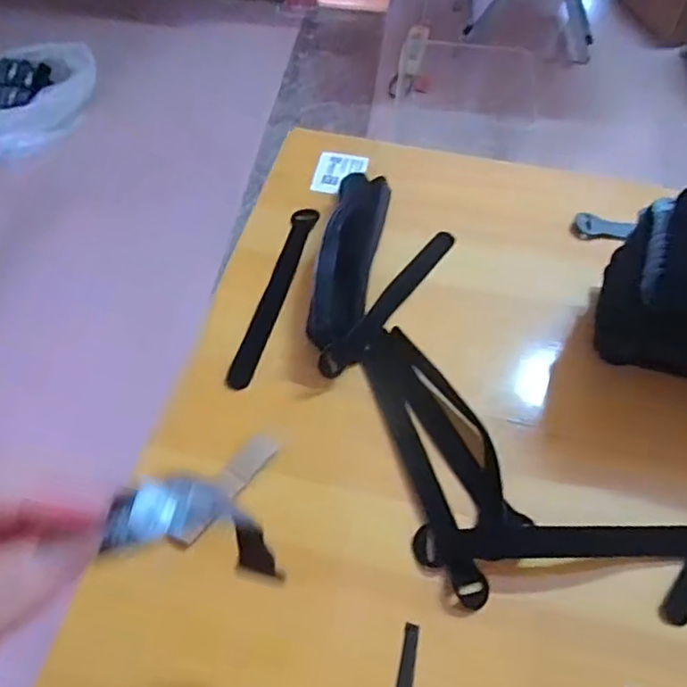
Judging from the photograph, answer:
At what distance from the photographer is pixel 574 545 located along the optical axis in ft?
1.297

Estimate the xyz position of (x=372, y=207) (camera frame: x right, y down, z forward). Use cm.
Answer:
(2.6, -12.1, 52.7)

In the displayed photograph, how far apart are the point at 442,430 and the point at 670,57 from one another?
1658 millimetres

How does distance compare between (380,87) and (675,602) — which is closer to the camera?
(675,602)

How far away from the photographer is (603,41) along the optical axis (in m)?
1.640

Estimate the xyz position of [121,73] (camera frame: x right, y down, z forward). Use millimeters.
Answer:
(-667, -811, 1787)

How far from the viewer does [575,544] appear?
0.395 metres

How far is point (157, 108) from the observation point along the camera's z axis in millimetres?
1820

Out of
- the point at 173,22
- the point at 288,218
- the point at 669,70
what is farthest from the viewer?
the point at 173,22

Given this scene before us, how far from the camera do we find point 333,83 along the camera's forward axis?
59.67 inches

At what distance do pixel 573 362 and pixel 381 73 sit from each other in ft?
4.097

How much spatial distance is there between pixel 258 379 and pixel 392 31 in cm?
148.8

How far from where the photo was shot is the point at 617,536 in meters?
0.395

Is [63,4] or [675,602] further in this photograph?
[63,4]

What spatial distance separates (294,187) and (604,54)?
1.398 m

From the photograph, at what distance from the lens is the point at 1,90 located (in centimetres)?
134.1

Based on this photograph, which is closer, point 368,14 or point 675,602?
point 675,602

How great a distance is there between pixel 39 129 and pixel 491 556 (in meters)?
1.358

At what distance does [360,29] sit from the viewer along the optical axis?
165.1 cm

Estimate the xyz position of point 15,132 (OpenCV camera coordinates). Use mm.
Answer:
(-719, -463, 1303)

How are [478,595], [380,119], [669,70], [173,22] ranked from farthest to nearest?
[173,22] > [669,70] > [380,119] > [478,595]

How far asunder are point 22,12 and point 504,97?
134.9 centimetres

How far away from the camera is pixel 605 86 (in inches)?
59.53
